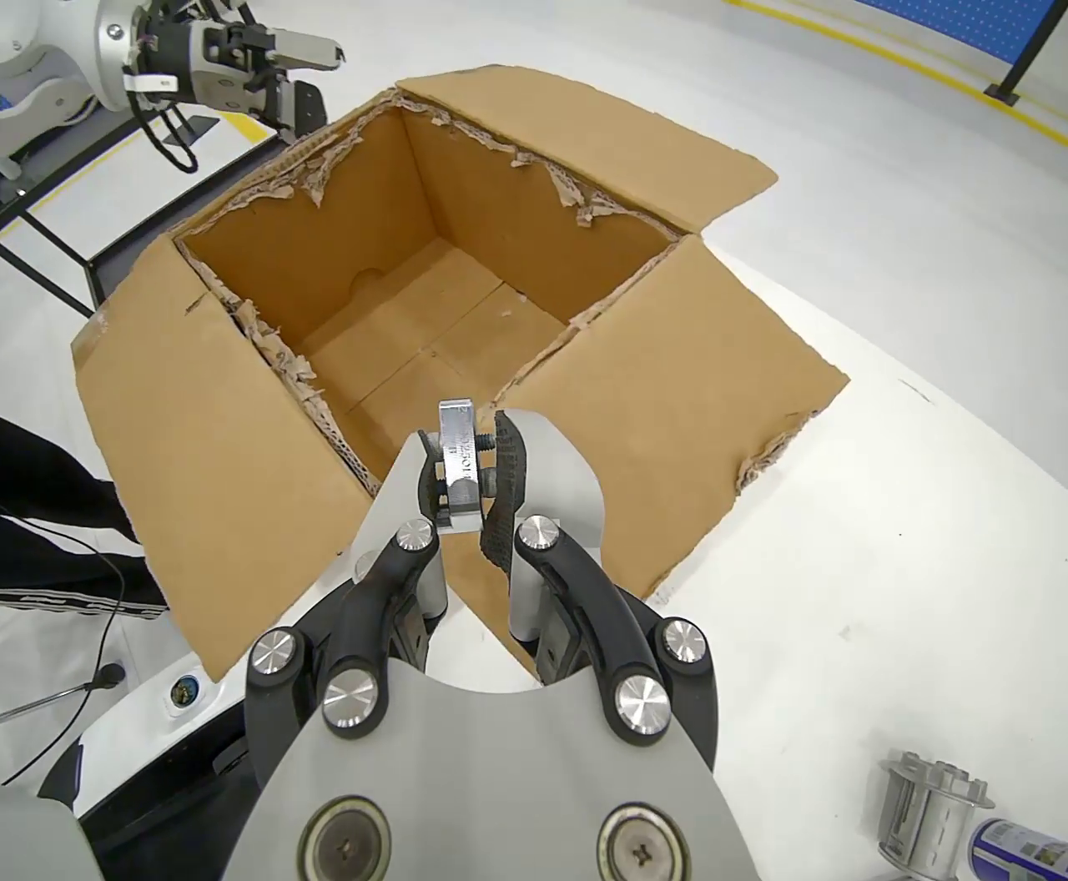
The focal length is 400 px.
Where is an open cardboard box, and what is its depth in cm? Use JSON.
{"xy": [668, 392], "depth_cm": 20.9}
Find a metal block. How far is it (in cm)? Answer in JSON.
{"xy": [458, 465], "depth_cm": 11.6}
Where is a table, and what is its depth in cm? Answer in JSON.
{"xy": [919, 543], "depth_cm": 29.0}
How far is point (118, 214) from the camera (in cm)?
177.7
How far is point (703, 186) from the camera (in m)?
0.256
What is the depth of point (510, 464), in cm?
11.1
